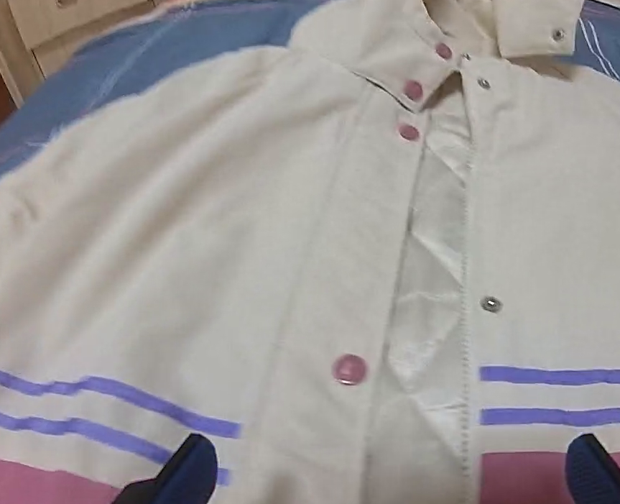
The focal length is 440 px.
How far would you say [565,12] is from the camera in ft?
0.820

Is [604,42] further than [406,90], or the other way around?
[604,42]

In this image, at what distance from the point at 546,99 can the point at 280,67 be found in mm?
186

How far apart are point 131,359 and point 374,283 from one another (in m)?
0.119

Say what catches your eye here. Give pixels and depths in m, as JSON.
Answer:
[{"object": "cream hooded jacket", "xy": [260, 230], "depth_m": 0.236}]

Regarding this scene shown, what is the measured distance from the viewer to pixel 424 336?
7.50 inches

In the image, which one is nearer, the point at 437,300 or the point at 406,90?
the point at 437,300

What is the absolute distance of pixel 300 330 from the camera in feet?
0.640

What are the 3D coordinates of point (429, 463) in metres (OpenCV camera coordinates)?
(0.043, 0.079, 0.148)

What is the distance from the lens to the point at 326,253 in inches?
8.80

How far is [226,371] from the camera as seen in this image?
0.183 metres

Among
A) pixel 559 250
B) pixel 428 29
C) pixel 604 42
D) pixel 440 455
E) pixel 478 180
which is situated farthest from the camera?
pixel 604 42

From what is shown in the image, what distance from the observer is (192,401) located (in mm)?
172

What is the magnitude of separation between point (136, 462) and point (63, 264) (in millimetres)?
119

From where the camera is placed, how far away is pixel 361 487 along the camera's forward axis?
0.474 feet

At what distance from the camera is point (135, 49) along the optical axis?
54.7 centimetres

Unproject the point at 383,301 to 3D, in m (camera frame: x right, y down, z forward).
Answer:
(0.034, 0.023, 0.204)

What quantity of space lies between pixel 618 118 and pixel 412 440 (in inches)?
10.50
